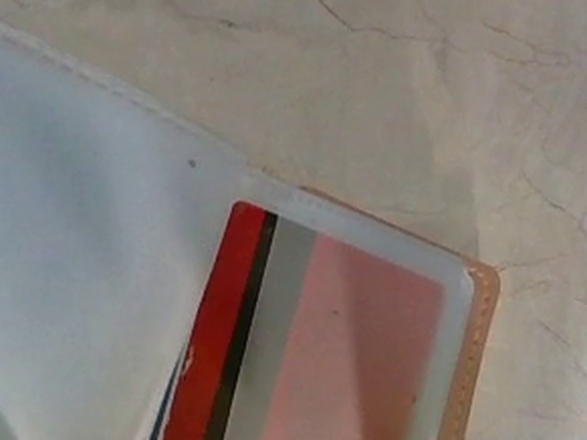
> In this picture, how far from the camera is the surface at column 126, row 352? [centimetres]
9.4 centimetres
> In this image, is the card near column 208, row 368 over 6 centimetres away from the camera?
Yep
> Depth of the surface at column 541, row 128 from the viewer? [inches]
6.8 inches
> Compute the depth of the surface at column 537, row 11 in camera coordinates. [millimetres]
167 millimetres
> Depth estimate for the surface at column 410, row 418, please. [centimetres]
14.3 centimetres
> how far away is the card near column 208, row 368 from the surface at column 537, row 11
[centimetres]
10.5 centimetres
